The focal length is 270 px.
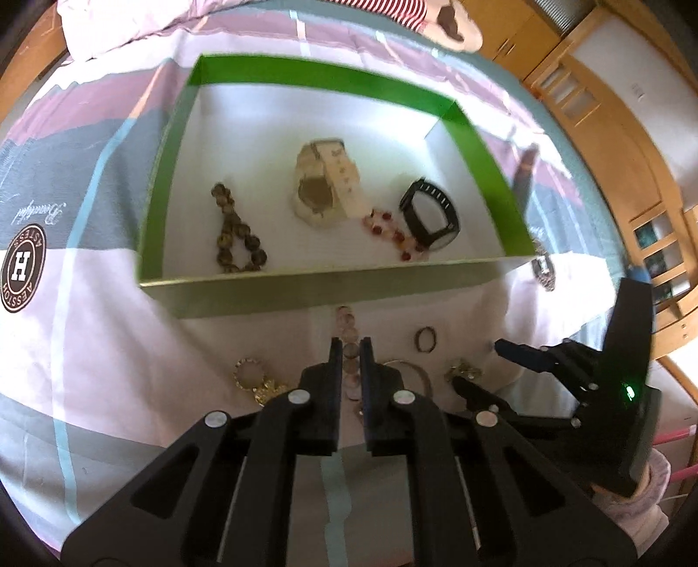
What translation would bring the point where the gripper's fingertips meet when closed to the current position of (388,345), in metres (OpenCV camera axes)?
(0.029, 0.016, 0.063)

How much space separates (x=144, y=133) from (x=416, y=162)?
0.972ft

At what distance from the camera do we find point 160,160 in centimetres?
10.7

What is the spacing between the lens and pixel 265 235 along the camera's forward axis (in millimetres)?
189

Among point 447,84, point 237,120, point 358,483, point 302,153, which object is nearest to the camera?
point 358,483

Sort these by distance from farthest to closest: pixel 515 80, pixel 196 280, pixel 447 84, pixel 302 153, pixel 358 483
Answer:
pixel 515 80, pixel 447 84, pixel 302 153, pixel 358 483, pixel 196 280

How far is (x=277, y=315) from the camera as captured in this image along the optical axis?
6.81 inches

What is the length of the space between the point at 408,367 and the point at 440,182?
0.693 feet

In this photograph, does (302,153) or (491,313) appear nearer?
(302,153)

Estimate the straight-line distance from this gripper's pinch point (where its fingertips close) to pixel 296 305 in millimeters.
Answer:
52

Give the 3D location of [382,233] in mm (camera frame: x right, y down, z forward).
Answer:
(29, -38, 225)

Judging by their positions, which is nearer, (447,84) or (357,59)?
(357,59)

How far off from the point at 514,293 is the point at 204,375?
0.315 meters

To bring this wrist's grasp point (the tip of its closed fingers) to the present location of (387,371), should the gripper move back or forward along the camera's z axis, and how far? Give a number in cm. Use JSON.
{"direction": "back", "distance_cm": 3.6}

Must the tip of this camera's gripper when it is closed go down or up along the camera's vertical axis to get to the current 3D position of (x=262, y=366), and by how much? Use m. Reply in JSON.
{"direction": "down", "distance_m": 0.022}

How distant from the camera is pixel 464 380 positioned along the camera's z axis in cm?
19.1

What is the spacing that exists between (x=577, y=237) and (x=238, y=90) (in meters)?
0.664

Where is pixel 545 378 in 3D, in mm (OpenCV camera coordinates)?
(241, 124, 247)

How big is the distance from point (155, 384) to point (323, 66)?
0.286m

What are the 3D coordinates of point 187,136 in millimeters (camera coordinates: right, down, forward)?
(-126, -111, 162)

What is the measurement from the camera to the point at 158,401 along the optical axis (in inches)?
4.88

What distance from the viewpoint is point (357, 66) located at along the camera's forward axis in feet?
1.119

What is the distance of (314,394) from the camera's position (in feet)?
0.270

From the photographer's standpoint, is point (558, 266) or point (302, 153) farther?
point (558, 266)

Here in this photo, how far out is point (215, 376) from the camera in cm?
14.5

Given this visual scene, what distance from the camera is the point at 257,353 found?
0.160 meters

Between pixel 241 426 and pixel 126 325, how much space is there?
0.428 feet
